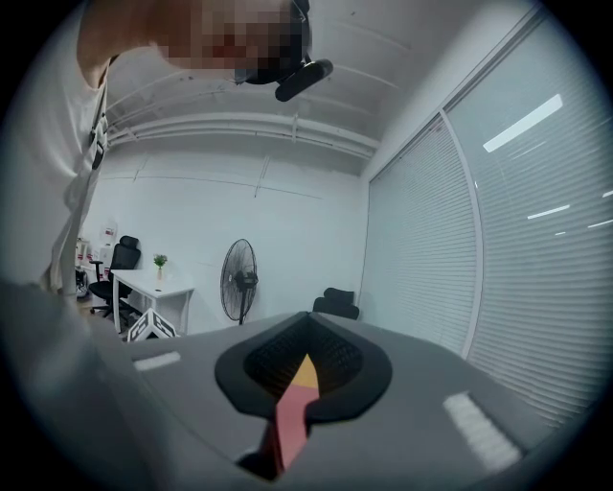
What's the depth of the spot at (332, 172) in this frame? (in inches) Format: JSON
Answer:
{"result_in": 75.1}
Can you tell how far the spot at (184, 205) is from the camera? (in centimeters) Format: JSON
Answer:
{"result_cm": 161.8}
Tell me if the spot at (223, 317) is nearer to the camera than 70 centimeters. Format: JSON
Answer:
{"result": false}
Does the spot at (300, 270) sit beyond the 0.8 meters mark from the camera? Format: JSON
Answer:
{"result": true}
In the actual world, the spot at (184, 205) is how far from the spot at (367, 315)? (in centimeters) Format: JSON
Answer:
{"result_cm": 259.3}
